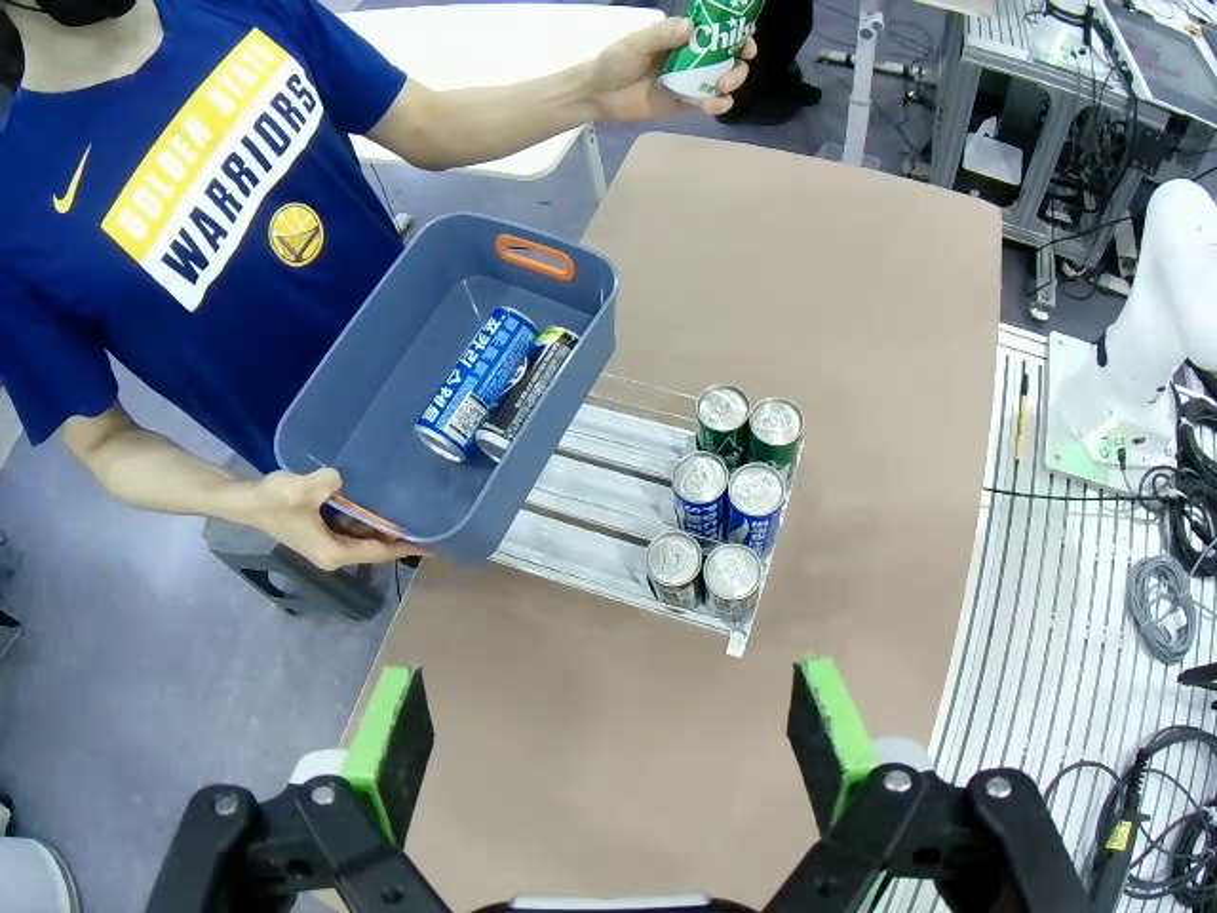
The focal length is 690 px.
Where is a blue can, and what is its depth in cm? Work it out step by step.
Pixel: (476, 381)
Endpoints: (436, 451), (522, 317)
Size in pixels = √((522 − 436)² + (451 − 317)²) = 159 px
True size ≈ 13.5 cm
Distance from the camera = focal length × true size / size in pixels = 690 × 13.5 / 159 = 58.6 cm
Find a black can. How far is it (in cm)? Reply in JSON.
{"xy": [533, 377], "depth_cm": 56.5}
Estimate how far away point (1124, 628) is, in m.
0.731
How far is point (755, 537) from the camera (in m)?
0.636
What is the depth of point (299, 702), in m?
1.618
